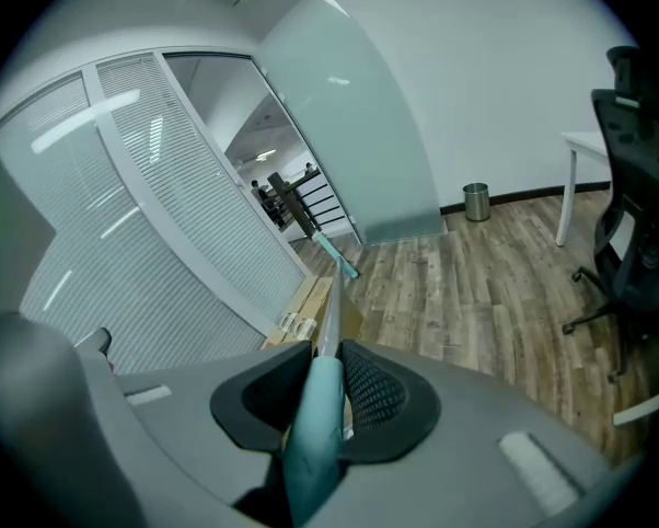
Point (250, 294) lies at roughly 32.5 inches from the camera.
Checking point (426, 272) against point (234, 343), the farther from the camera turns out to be point (426, 272).
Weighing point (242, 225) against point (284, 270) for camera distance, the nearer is point (242, 225).
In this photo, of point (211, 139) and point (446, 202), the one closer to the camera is point (211, 139).
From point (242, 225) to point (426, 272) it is 51.2 inches.
